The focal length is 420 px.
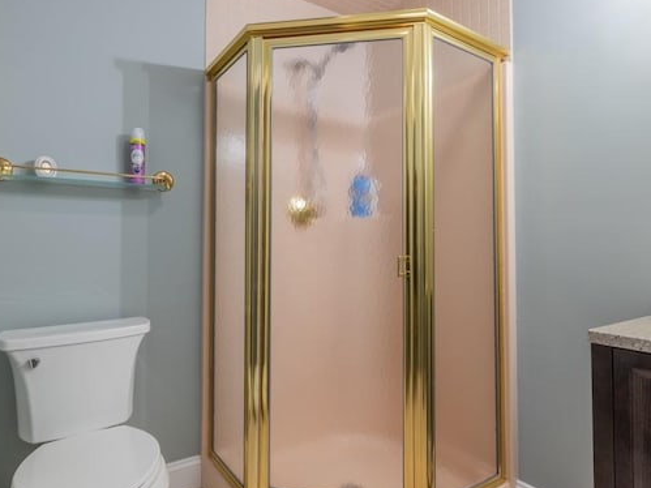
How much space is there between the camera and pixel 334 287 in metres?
1.64

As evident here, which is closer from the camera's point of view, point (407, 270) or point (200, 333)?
point (407, 270)

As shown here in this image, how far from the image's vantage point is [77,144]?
5.62ft

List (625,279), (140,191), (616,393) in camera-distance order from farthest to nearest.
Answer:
(140,191) > (625,279) > (616,393)

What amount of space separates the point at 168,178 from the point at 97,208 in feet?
1.01

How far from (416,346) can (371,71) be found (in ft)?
3.31

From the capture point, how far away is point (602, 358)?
39.2 inches

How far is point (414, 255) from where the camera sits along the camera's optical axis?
1453 mm

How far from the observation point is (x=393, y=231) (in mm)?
1517

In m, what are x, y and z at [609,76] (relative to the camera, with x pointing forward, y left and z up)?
(1.44, -1.00, 0.59)

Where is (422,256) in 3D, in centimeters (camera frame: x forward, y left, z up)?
(144, -34, -4)

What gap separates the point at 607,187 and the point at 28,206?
2138mm

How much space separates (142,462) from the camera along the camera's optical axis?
1285 mm

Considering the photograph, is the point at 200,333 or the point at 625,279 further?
the point at 200,333

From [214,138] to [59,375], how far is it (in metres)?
1.14

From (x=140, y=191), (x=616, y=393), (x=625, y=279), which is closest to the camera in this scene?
(x=616, y=393)

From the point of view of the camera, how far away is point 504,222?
68.0 inches

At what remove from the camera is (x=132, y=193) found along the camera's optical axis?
6.00 ft

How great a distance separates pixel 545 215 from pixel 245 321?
1.24 m

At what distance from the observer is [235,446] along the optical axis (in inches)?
66.6

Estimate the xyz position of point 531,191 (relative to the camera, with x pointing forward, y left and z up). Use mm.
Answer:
(1667, -836, 214)

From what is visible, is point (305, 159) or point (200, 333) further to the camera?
point (200, 333)

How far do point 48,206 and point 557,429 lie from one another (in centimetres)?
214
